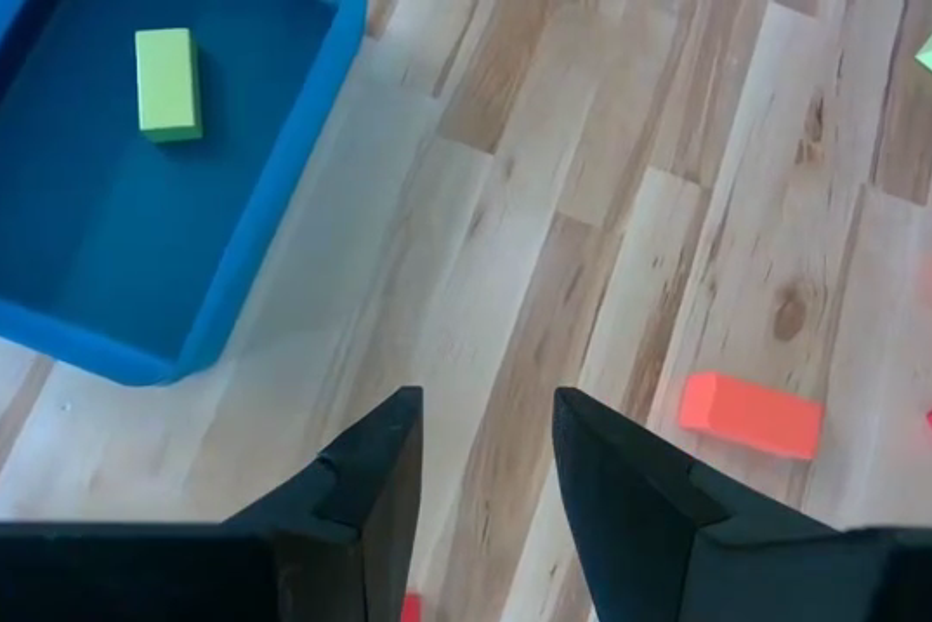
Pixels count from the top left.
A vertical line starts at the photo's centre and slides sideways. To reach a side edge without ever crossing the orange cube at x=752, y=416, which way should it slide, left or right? Left.
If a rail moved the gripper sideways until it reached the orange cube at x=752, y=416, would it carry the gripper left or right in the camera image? Right.
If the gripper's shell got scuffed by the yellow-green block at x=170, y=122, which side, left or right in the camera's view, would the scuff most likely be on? Left.
